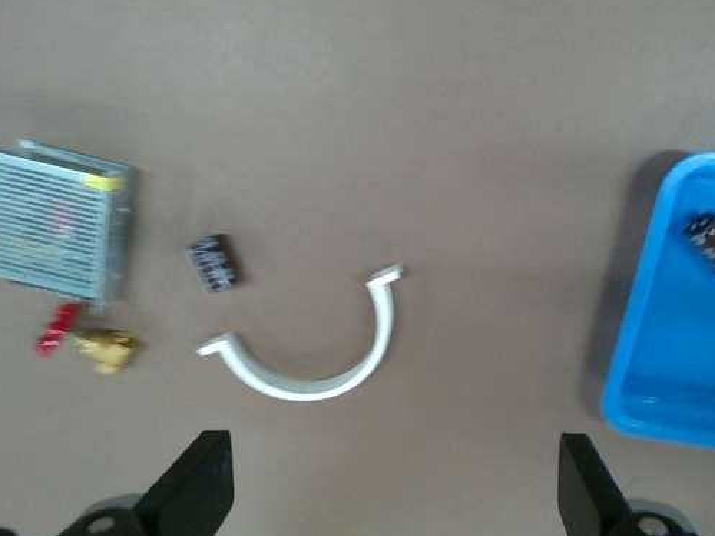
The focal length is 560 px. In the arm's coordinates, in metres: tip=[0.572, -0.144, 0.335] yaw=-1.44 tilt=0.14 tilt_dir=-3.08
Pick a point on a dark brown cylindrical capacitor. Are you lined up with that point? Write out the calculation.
Dark brown cylindrical capacitor: pixel (707, 232)
Spot straight below the gripper: (422, 235)
Offset right in the image ≈ 0.240 m
Offset up in the image ≈ 0.005 m
Image right, in the arm's axes = (cos(yaw), sin(yaw)) = (cos(-1.44), sin(-1.44)) = (0.130, -0.991)
Image up, in the arm's axes = (-sin(yaw), cos(yaw)) = (0.991, 0.130)
Move = offset right · image right + offset up · image up = 0.240 · (0.130, -0.991) + 0.005 · (0.991, 0.130) = (0.036, -0.237) m
Target = tip + move = (0.572, -0.144) + (0.036, -0.237) = (0.608, -0.381) m
Length of the move = √(0.036² + (-0.237)²) = 0.240 m
Lined up (within 0.02 m)? 0.240 ≥ 0.02, so no
